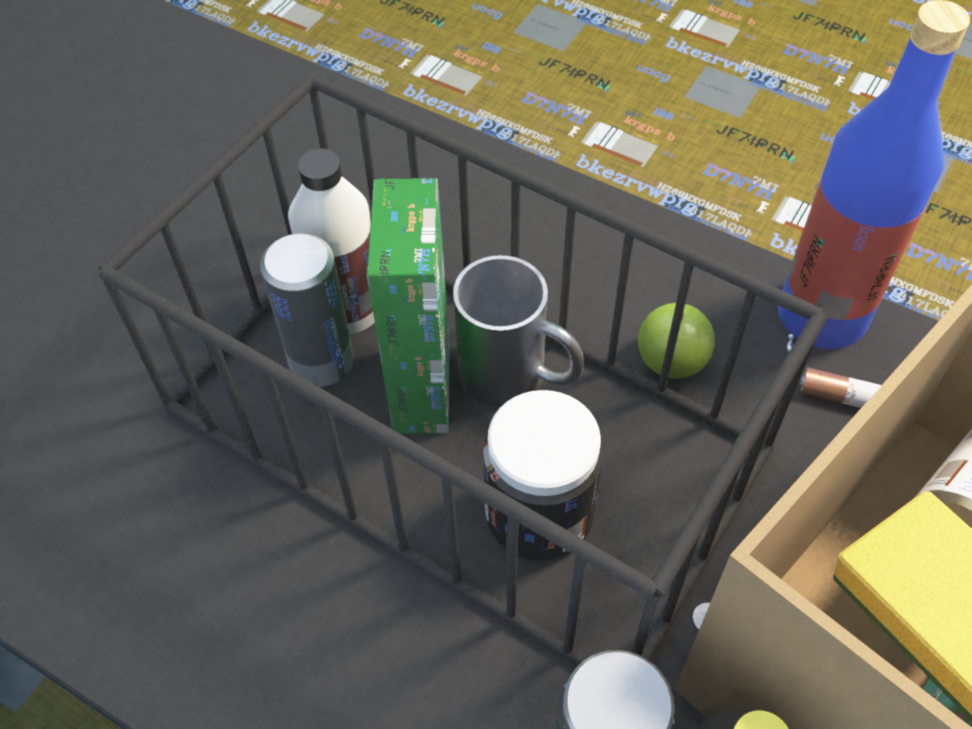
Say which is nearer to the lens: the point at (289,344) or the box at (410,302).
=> the box at (410,302)
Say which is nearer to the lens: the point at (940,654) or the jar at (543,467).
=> the point at (940,654)
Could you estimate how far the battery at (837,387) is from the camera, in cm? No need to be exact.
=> 85 centimeters
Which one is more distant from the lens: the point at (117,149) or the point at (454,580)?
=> the point at (117,149)
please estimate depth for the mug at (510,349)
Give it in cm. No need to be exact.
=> 80 centimeters
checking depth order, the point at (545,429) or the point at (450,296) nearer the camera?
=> the point at (545,429)
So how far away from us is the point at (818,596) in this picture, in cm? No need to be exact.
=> 77 centimeters
